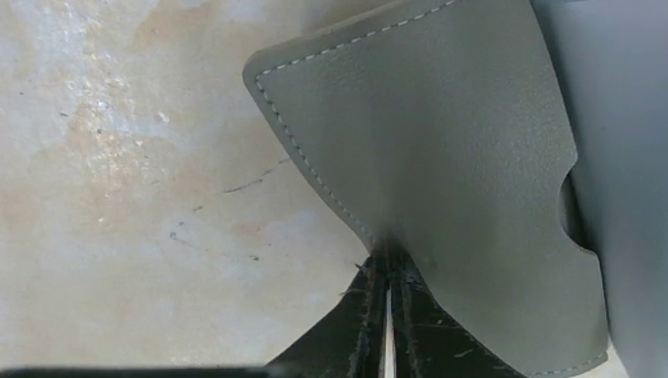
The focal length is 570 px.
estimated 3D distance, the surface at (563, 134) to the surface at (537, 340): 6.2 cm
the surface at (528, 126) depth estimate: 13.1 cm
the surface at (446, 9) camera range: 12.4 cm
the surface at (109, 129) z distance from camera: 14.0 cm
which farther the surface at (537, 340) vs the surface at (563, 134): the surface at (537, 340)
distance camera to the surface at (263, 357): 16.5 cm
